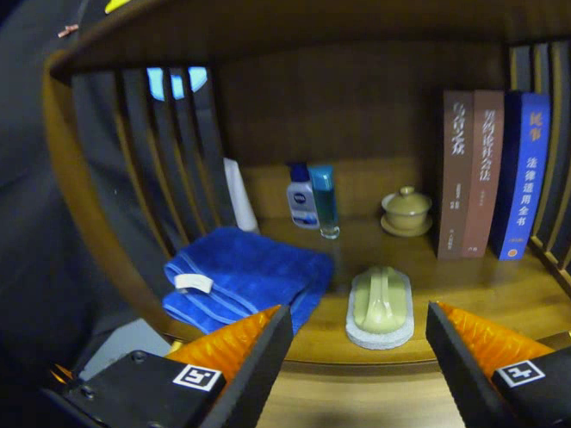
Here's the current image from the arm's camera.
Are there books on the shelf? Yes, on the right side.
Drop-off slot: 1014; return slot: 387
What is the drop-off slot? The drop-off slot is 1014.
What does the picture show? A gripper with orange fingers faces a wooden shelf holding a towel, a brush, bottles, a lidded cup and books.
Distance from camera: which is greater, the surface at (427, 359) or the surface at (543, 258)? surface at (543, 258)
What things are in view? Blue towel, pale green brush, lidded cup, bottles, white tube, books, wooden shelf, gripper fingers.
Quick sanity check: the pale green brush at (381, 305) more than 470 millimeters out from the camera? No
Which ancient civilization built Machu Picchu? The Inca.
